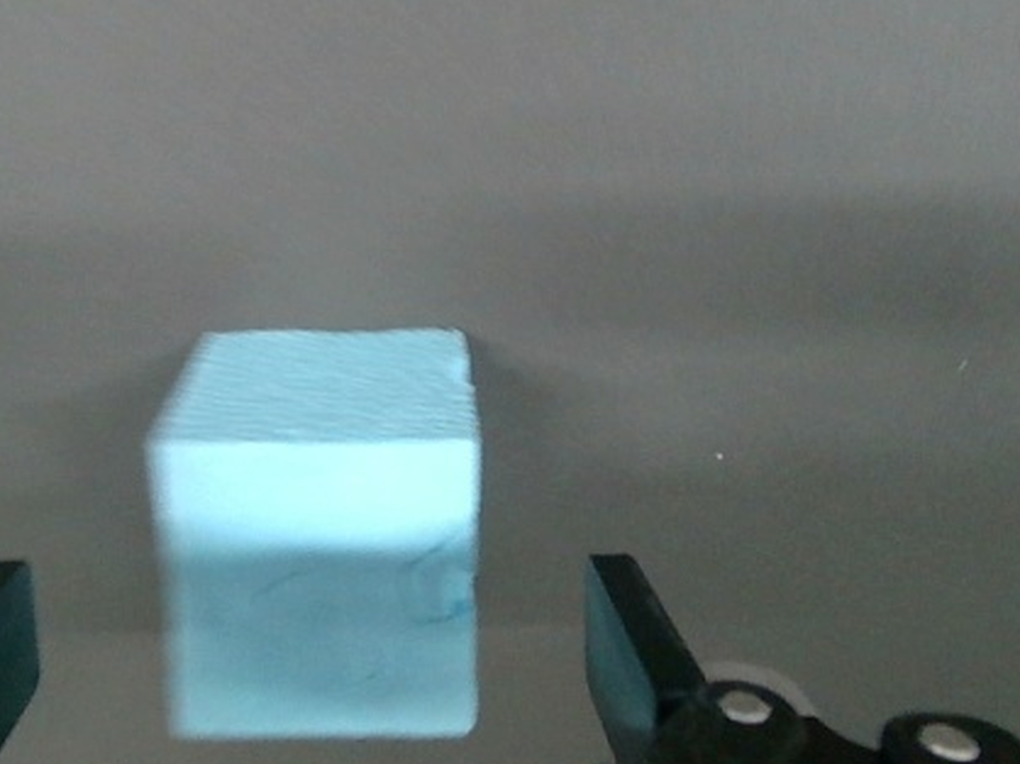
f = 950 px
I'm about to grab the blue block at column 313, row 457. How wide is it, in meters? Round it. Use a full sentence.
The width of the blue block at column 313, row 457 is 0.06 meters.
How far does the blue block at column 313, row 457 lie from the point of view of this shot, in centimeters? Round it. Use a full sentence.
The distance from the camera to the blue block at column 313, row 457 is 17 centimeters.
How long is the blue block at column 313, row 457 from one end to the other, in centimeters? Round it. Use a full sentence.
The longest visible dimension of the blue block at column 313, row 457 is 8 centimeters.
